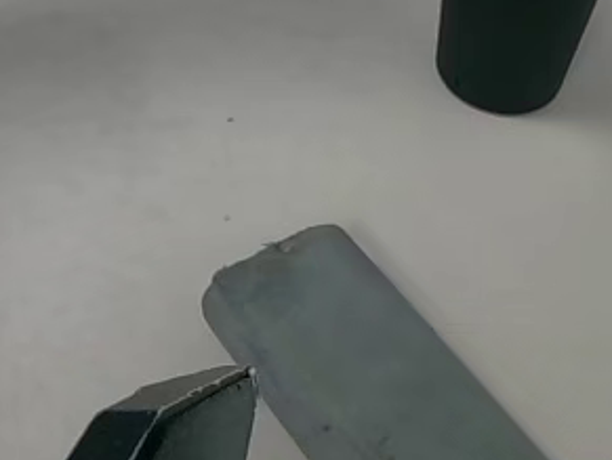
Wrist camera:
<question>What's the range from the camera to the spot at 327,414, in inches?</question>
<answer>9.9</answer>
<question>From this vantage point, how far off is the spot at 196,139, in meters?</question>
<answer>0.357</answer>
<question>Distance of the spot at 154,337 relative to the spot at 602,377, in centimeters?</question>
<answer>16.1</answer>
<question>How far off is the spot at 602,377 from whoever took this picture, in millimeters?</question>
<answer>286</answer>
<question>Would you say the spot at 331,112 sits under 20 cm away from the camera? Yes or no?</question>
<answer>no</answer>
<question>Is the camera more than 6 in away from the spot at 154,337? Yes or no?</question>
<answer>yes</answer>
